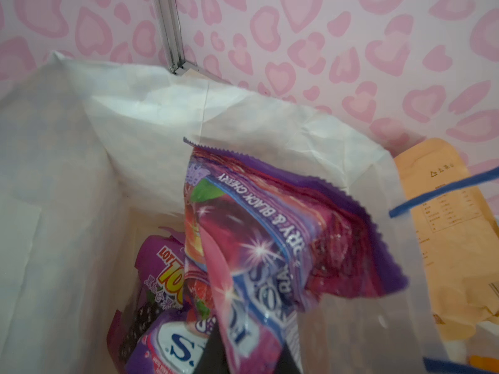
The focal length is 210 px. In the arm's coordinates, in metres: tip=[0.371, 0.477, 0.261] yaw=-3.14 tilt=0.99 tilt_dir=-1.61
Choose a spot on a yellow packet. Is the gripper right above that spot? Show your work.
Yellow packet: at (480, 286)
Going straight down, the gripper lands at: (242, 307)
Error right in the picture ≈ 0.327 m
Error up in the picture ≈ 0.026 m
Picture right, in the arm's axes = (cos(yaw), sin(yaw)) = (cos(-3.14), sin(-3.14)) = (-1.000, -0.002)
Picture up, in the arm's axes = (-sin(yaw), cos(yaw)) = (0.002, -1.000)
Move = error right × picture right + error up × picture up = 0.327 × (-1.000, -0.002) + 0.026 × (0.002, -1.000) = (-0.327, -0.027) m
New position = tip + move = (0.371, 0.477) + (-0.327, -0.027) = (0.044, 0.450) m
Length of the move = √((-0.327)² + (-0.027)²) = 0.328 m
Lined up (within 0.02 m)? 0.328 ≥ 0.02, so no
